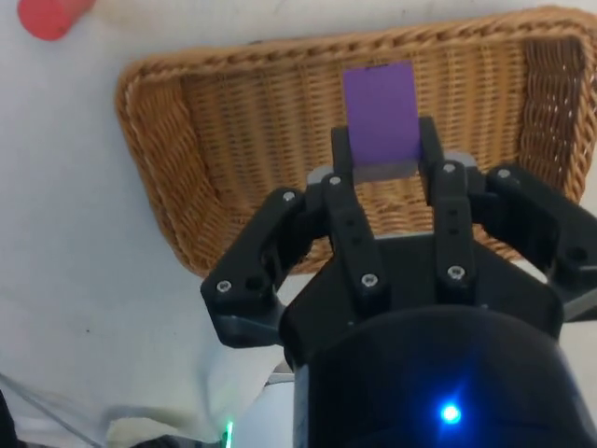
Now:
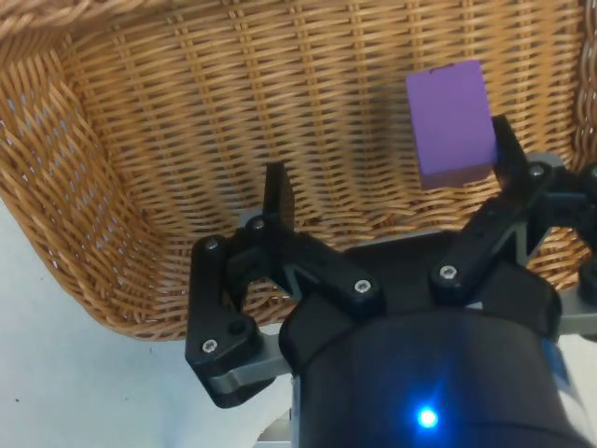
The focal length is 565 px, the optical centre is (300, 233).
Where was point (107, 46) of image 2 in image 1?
[214, 80]
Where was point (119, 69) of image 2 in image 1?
[219, 95]
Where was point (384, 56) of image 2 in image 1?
hidden
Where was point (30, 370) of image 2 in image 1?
[105, 304]
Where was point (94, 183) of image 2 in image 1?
[191, 169]
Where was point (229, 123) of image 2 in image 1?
[287, 135]
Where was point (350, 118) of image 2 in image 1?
hidden
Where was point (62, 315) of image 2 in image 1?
[139, 263]
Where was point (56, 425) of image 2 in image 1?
[115, 351]
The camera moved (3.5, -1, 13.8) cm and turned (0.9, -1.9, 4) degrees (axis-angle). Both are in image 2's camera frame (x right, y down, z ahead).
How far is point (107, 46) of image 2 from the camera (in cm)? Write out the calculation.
In image 1: (214, 80)
Lens distortion: small
With the camera's turn undone = (214, 80) rotated by (-0.9, 1.9, -4) degrees = (223, 96)
Disparity in x = 223 - 107 = 116 px
Pixels from centre = 223 - 300 = -77 px
Depth = (focal length · move right - pixels from centre · move ahead) / disparity = (565 · 3.5 - (-77) · 13.8) / 116 = (1977.5 - (-1062.6)) / 116 = 3040.1 / 116 = 26.2 cm
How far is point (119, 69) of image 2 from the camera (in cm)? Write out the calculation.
In image 1: (219, 95)
Lens distortion: small
With the camera's turn undone = (219, 95) rotated by (-0.9, 1.9, -4) degrees = (229, 110)
Disparity in x = 229 - 119 = 110 px
Pixels from centre = 229 - 300 = -71 px
Depth = (focal length · move right - pixels from centre · move ahead) / disparity = (565 · 3.5 - (-71) · 13.8) / 110 = (1977.5 - (-979.8)) / 110 = 2957.3 / 110 = 26.9 cm
